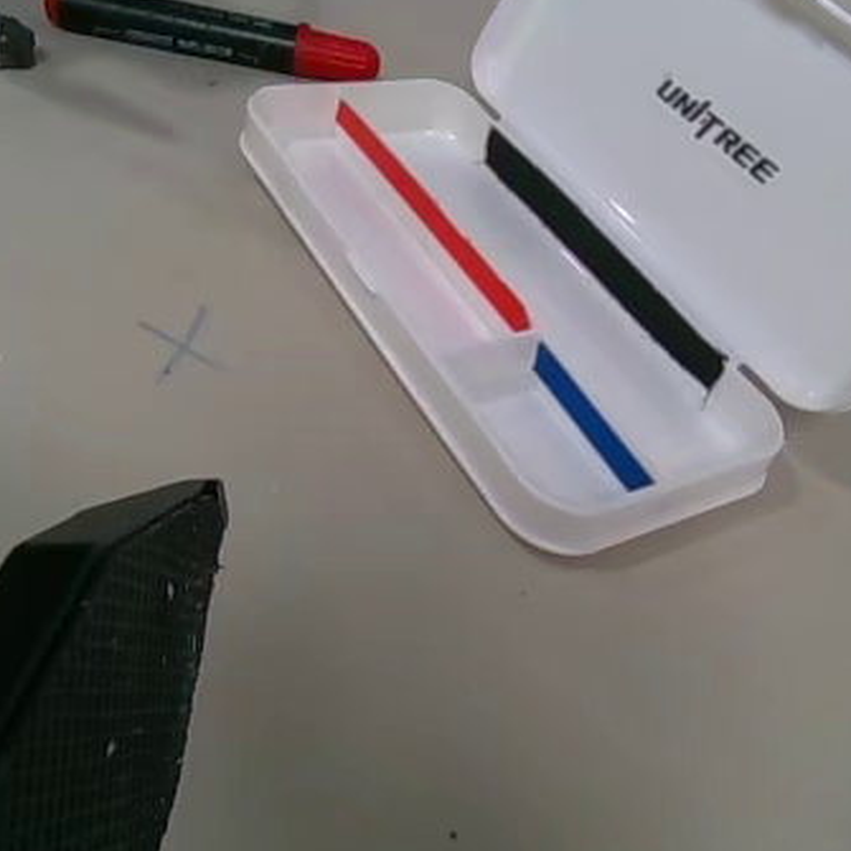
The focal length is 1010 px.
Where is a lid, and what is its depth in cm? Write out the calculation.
Location: (788, 174)
Edges: (645, 271), (832, 5)
Span in pixels = sqrt((832 - 645)**2 + (271 - 5)**2) = 325 px
True span ~ 9.4 cm
Distance = focal length * true span / span in pixels = 1010 * 9.4 / 325 = 29.2 cm
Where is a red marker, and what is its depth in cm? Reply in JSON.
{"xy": [87, 8], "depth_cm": 38.0}
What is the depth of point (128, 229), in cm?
30.5
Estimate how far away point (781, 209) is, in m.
0.297
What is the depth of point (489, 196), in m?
0.367
